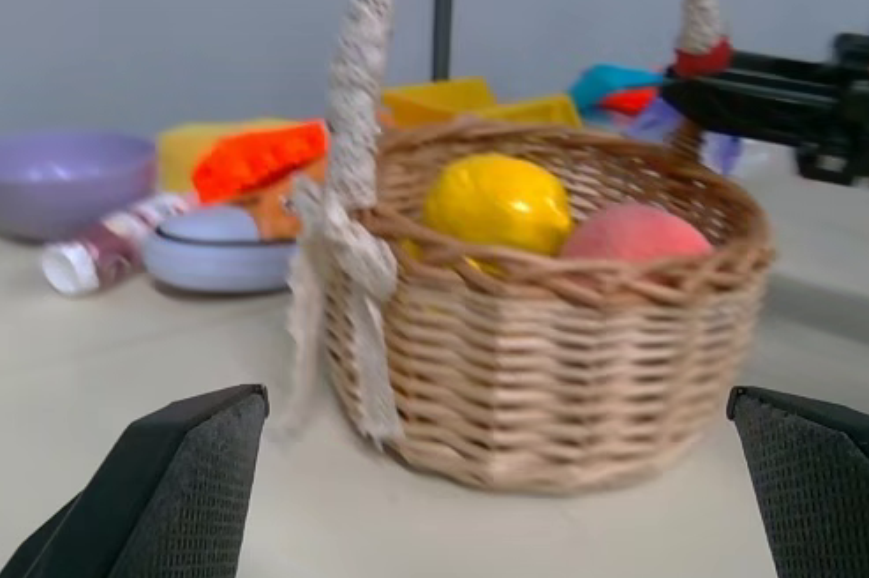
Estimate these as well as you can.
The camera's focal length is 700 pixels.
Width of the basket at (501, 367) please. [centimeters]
~18.6 cm.

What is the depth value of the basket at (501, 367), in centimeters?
~24.7 cm.

